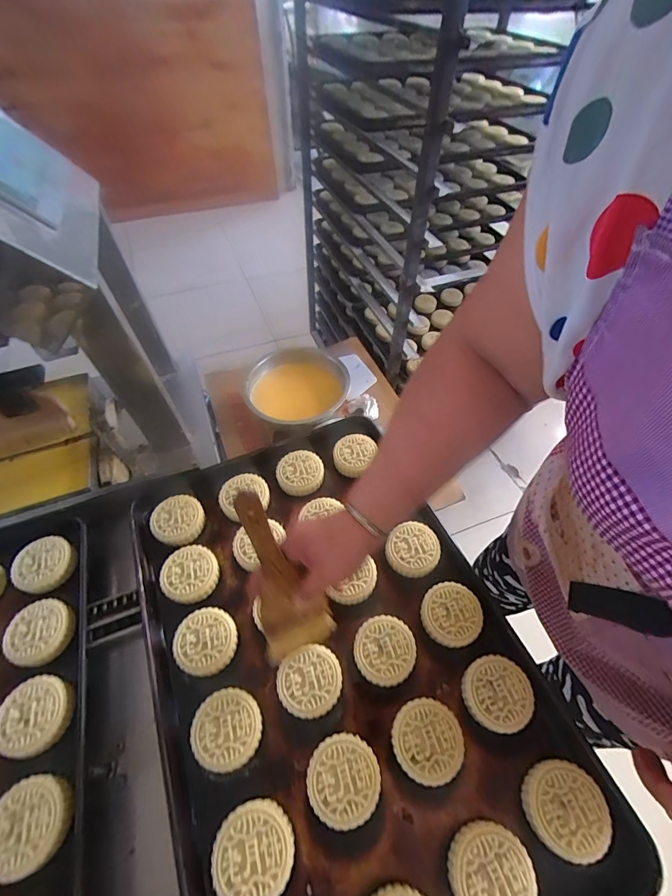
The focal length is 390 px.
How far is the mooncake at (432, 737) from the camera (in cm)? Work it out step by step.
Edges: (427, 698), (427, 787)
Real size parallel to the image plane ~ 9.5 cm
Size in the image = 787 - 698 = 89 px
Depth = focal length * real size / size in the image = 390 * 9.5 / 89 = 41.6 cm
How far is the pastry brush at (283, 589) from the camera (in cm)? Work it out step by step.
Edges: (242, 491), (282, 661)
Real size parallel to the image plane ~ 17.9 cm
Size in the image = sqrt((282 - 242)**2 + (661 - 491)**2) = 175 px
Depth = focal length * real size / size in the image = 390 * 17.9 / 175 = 39.9 cm
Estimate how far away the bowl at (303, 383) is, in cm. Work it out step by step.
Edges: (245, 388), (349, 388)
Real size parallel to the image plane ~ 23.2 cm
Size in the image = 349 - 245 = 104 px
Depth = focal length * real size / size in the image = 390 * 23.2 / 104 = 87.0 cm
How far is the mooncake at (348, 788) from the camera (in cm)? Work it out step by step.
Edges: (343, 732), (343, 832)
Real size parallel to the image plane ~ 10.0 cm
Size in the image = 832 - 732 = 100 px
Depth = focal length * real size / size in the image = 390 * 10.0 / 100 = 39.0 cm
